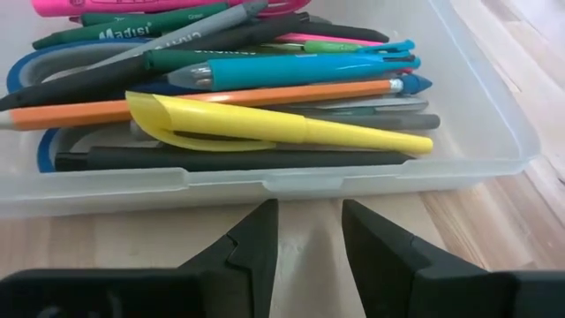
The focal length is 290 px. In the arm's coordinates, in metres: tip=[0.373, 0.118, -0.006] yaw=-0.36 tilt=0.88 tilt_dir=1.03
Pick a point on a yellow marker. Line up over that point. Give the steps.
Yellow marker: pixel (163, 114)
Where the gripper would land: (301, 220)
Error right in the image ~ -0.054 m
Error up in the image ~ 0.019 m
Image right, in the arm's axes = (cos(yaw), sin(yaw)) = (cos(-0.36), sin(-0.36)) = (0.936, -0.352)
Image up, in the arm's axes = (-sin(yaw), cos(yaw)) = (0.352, 0.936)
Move = error right * image right + error up * image up = -0.054 * (0.936, -0.352) + 0.019 * (0.352, 0.936) = (-0.044, 0.037) m
New position = tip + move = (0.373, 0.118) + (-0.044, 0.037) = (0.329, 0.155) m
Length of the move = sqrt((-0.044)**2 + 0.037**2) = 0.057 m
Lined up before the move (within 0.02 m)? 0.057 >= 0.02, so no
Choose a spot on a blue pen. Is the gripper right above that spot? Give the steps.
Blue pen: pixel (218, 75)
Where the gripper would land: (301, 220)
Error right in the image ~ -0.040 m
Error up in the image ~ 0.044 m
Image right, in the arm's axes = (cos(yaw), sin(yaw)) = (cos(-0.36), sin(-0.36)) = (0.936, -0.352)
Image up, in the arm's axes = (-sin(yaw), cos(yaw)) = (0.352, 0.936)
Move = error right * image right + error up * image up = -0.040 * (0.936, -0.352) + 0.044 * (0.352, 0.936) = (-0.022, 0.055) m
New position = tip + move = (0.373, 0.118) + (-0.022, 0.055) = (0.351, 0.173) m
Length of the move = sqrt((-0.022)**2 + 0.055**2) = 0.059 m
Lined up (within 0.02 m)? 0.059 >= 0.02, so no
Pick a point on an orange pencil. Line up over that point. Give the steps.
Orange pencil: pixel (41, 117)
Where the gripper would land: (301, 220)
Error right in the image ~ -0.091 m
Error up in the image ~ 0.017 m
Image right, in the arm's axes = (cos(yaw), sin(yaw)) = (cos(-0.36), sin(-0.36)) = (0.936, -0.352)
Image up, in the arm's axes = (-sin(yaw), cos(yaw)) = (0.352, 0.936)
Move = error right * image right + error up * image up = -0.091 * (0.936, -0.352) + 0.017 * (0.352, 0.936) = (-0.079, 0.048) m
New position = tip + move = (0.373, 0.118) + (-0.079, 0.048) = (0.294, 0.166) m
Length of the move = sqrt((-0.079)**2 + 0.048**2) = 0.092 m
Lined up before the move (within 0.02 m)? 0.092 >= 0.02, so no
